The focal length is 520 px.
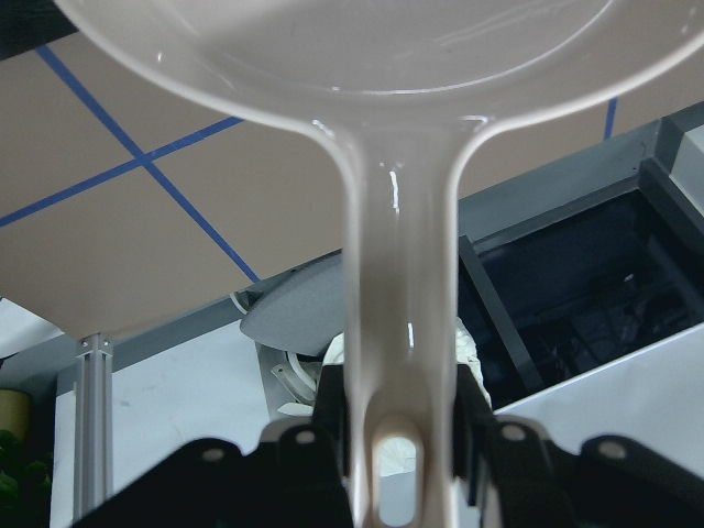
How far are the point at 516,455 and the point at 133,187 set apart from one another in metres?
0.47

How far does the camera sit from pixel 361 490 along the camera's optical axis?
14.0 cm

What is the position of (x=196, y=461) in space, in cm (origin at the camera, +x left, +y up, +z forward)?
(3.2, -3.8, 9.9)

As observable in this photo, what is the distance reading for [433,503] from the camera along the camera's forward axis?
139 millimetres

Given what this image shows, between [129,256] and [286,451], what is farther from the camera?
[129,256]

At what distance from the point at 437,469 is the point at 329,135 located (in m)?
0.10

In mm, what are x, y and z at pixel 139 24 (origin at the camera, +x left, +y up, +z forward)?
(68, 73, 158)

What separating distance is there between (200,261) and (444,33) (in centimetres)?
47.5

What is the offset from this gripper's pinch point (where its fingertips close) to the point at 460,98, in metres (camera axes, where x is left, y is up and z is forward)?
(-0.025, 0.100, 0.031)

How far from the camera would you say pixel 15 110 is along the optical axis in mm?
399

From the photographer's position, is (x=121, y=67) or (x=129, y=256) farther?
(x=129, y=256)

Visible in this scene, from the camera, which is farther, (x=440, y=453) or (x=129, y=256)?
(x=129, y=256)

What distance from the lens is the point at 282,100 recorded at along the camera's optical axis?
0.18 metres

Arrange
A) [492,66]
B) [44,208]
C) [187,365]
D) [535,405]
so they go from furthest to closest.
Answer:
[187,365], [535,405], [44,208], [492,66]

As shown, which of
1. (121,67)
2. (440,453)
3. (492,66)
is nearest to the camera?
(440,453)

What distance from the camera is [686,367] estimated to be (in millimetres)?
1207

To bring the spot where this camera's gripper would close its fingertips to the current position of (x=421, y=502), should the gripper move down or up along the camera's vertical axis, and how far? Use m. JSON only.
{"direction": "down", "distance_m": 0.027}

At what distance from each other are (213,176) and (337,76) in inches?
13.53

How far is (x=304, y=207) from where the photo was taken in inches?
22.87

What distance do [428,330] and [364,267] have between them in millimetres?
25

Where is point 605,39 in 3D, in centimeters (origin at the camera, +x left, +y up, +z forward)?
(-8.6, 7.8, 18.0)

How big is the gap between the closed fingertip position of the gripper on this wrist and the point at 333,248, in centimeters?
50.2

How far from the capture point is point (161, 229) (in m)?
0.55

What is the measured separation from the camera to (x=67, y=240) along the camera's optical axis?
0.52m

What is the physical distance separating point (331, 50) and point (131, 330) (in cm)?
58.6

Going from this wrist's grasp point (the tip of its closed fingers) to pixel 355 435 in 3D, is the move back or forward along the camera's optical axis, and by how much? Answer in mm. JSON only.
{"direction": "back", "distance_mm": 18}

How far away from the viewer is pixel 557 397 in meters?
1.27
